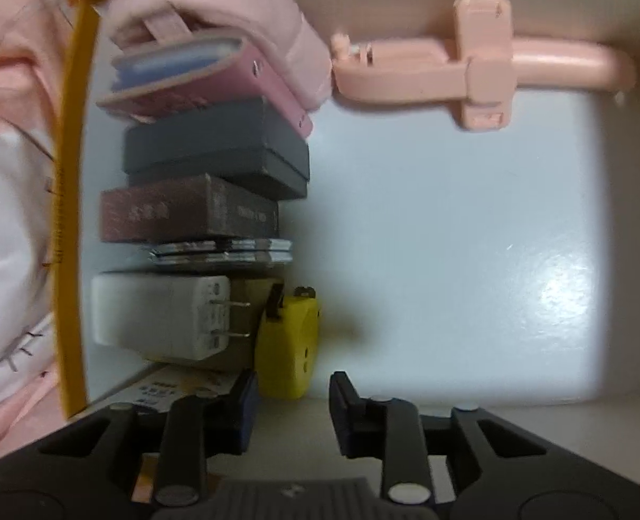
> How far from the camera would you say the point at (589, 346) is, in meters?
about 0.176 m
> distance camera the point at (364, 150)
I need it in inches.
about 7.9 in
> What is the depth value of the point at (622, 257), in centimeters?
about 17.0 cm
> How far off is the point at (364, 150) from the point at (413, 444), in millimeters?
about 158 mm
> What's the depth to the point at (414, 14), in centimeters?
about 18.0 cm
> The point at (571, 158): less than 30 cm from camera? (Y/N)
Y
